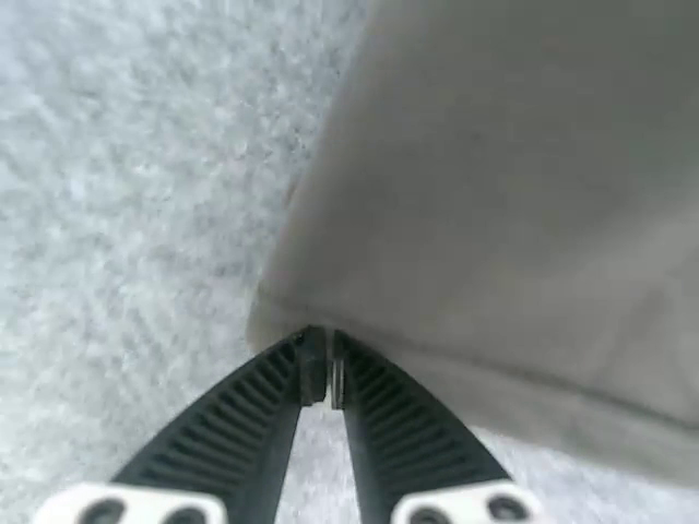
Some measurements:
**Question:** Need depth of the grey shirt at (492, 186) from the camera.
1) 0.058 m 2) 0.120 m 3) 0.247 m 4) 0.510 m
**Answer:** 2) 0.120 m

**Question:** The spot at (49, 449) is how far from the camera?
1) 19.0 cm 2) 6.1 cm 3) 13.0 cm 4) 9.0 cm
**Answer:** 1) 19.0 cm

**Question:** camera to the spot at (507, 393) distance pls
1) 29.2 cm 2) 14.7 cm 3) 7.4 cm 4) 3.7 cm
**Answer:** 2) 14.7 cm

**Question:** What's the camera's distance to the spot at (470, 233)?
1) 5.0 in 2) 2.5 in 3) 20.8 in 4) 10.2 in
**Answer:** 1) 5.0 in

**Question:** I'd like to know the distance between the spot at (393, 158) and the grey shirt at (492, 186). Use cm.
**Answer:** 2.5 cm.

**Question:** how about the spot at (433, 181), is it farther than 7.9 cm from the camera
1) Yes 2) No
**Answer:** 1) Yes

